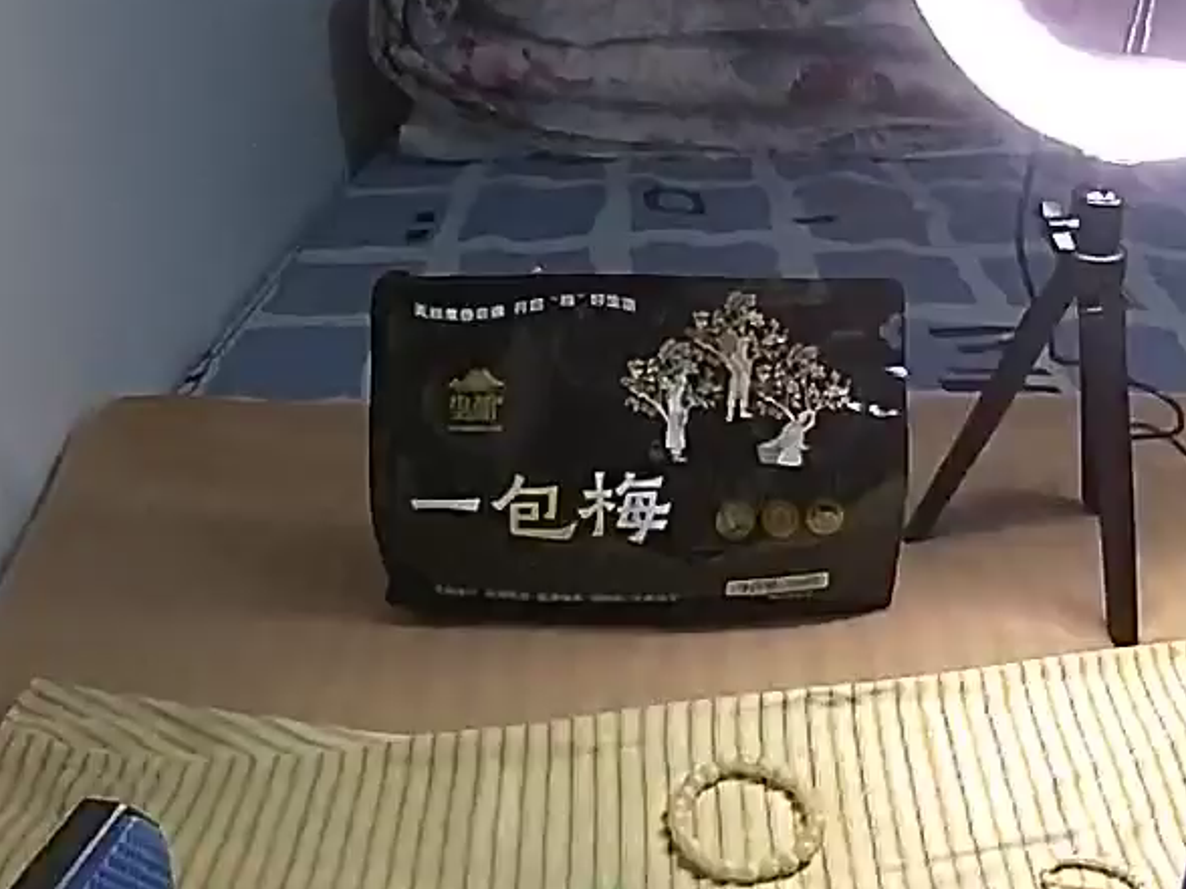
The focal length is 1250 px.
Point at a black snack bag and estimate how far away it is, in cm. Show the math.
Location: (575, 440)
Endpoints: (370, 445), (906, 445)
Span in pixels = 906 − 370 = 536 px
True span ≈ 23.4 cm
Distance = focal length × true span / span in pixels = 1250 × 23.4 / 536 = 54.6 cm
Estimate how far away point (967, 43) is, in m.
0.444
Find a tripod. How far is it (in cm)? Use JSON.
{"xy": [1090, 238], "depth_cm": 51.1}
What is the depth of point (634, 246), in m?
1.031
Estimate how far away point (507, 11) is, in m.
1.191
